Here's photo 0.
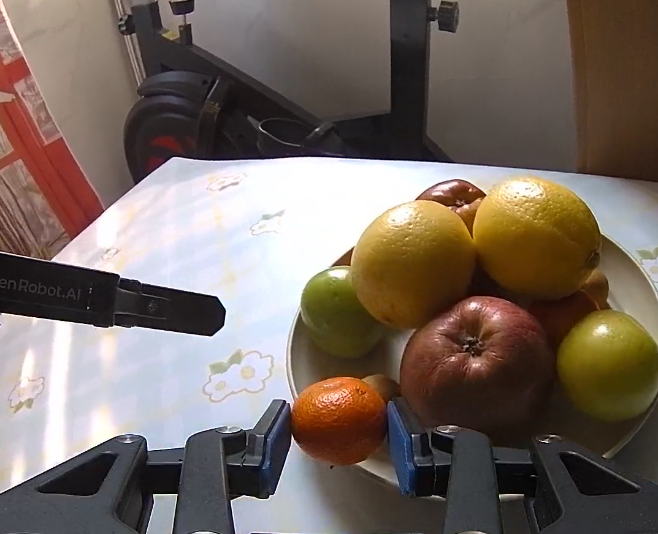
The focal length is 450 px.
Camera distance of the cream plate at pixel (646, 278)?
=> 7.7 in
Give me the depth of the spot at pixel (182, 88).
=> 35.6 in
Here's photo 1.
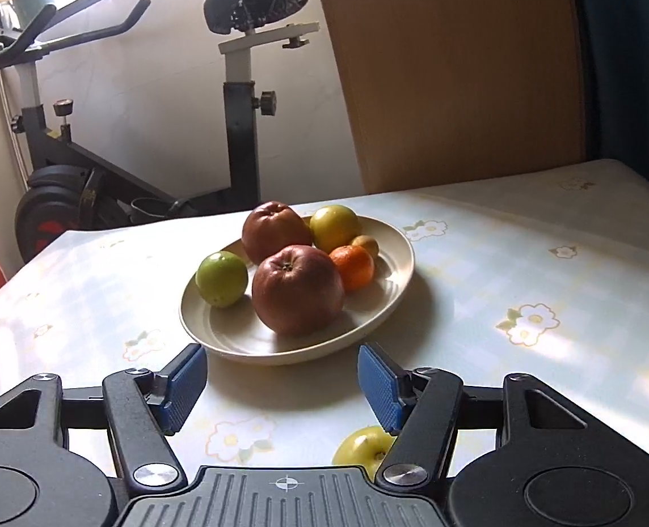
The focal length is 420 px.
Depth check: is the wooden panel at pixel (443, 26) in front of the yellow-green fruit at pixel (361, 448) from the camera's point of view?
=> No
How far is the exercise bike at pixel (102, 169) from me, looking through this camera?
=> 36.3 in
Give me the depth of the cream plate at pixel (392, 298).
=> 11.5 in
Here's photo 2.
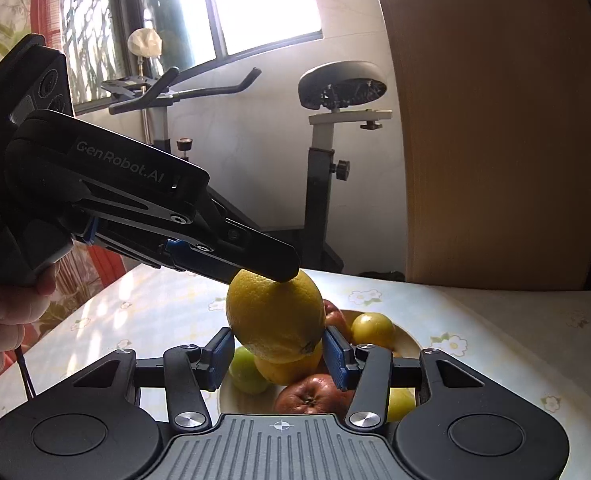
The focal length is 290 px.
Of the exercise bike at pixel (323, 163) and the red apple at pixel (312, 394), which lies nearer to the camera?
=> The red apple
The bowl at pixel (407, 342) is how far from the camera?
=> 10.4 in
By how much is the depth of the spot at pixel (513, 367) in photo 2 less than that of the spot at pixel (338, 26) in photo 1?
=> 8.4 in
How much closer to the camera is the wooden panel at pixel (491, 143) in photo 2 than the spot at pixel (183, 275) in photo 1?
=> 5.4 in
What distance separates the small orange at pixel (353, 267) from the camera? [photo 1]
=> 12.8 in
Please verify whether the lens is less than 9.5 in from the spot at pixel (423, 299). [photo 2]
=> No
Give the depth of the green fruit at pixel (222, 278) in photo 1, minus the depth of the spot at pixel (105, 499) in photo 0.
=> 10.8 in
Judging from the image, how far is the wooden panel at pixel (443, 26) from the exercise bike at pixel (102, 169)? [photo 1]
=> 33.3 in
